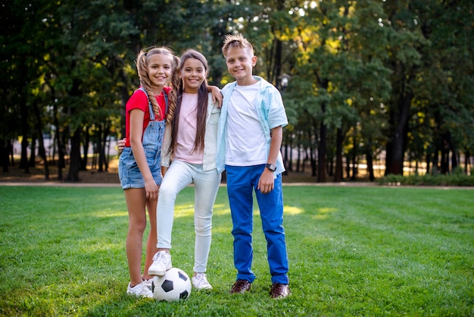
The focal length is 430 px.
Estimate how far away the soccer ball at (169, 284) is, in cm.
340.8
